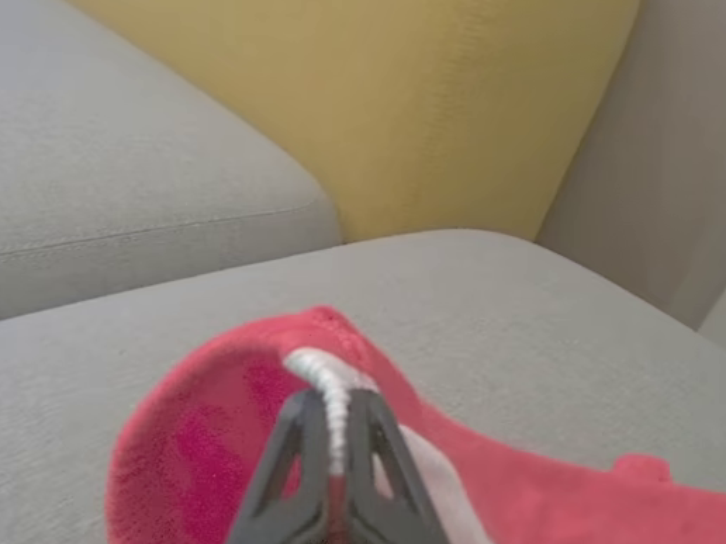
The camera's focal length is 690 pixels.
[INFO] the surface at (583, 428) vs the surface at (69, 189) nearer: surface at (583, 428)
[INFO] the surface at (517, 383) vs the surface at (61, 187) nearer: surface at (517, 383)
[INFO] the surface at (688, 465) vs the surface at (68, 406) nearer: surface at (68, 406)
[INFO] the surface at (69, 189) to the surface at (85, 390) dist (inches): 10.6
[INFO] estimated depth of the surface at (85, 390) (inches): 12.0
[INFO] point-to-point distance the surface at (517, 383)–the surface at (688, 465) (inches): 4.1
